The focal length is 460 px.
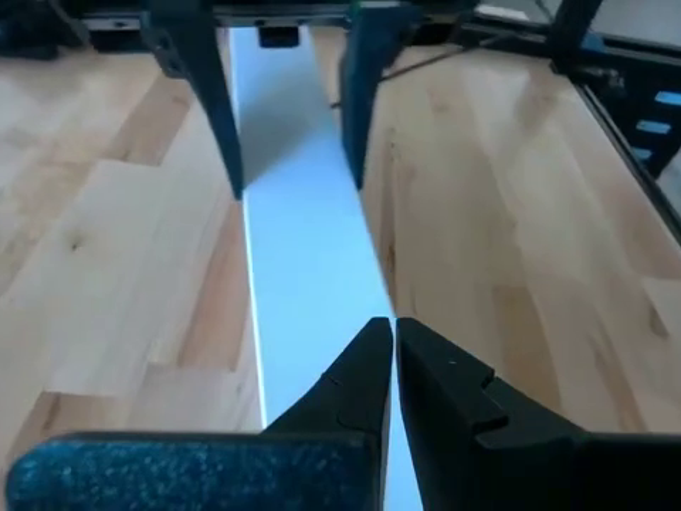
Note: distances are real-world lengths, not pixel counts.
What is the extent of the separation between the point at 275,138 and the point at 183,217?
0.118 meters

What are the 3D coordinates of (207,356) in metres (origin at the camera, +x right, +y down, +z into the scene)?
(-0.069, 0.053, 0.240)

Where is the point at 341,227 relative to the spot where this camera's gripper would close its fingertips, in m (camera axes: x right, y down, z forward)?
(-0.011, -0.031, 0.079)

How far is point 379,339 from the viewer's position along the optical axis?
0.090m

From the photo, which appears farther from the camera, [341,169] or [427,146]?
[427,146]

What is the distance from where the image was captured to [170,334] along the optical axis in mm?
246

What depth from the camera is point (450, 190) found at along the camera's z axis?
368mm

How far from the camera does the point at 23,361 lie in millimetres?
226

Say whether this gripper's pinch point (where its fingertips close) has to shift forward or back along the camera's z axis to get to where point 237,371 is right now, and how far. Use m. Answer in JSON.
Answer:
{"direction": "forward", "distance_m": 0.127}

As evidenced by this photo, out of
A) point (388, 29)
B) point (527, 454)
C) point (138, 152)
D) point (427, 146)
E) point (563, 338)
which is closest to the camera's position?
point (527, 454)

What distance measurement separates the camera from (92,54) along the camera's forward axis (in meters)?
0.451

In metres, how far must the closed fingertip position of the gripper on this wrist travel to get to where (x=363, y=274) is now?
0.065

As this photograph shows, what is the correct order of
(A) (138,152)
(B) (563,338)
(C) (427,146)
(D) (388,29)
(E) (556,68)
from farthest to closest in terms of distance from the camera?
1. (E) (556,68)
2. (C) (427,146)
3. (A) (138,152)
4. (B) (563,338)
5. (D) (388,29)

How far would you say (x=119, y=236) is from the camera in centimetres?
29.1

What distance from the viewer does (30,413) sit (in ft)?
0.685

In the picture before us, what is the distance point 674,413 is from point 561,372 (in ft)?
0.210

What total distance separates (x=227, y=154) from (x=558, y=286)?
0.233 m

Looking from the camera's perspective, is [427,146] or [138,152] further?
[427,146]

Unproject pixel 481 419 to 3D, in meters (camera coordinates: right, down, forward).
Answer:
(0.019, 0.021, 0.060)

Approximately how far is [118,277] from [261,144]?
12.3 cm

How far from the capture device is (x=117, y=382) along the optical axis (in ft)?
0.736

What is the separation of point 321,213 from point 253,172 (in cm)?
3.9

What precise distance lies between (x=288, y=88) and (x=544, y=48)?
1.575 feet

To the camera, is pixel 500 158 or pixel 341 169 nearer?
pixel 341 169

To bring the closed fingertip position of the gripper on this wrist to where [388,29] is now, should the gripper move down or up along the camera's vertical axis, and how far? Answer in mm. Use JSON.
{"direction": "up", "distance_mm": 118}

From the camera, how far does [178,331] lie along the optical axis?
248 millimetres

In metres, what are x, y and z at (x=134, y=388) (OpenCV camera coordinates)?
(-0.100, 0.065, 0.223)
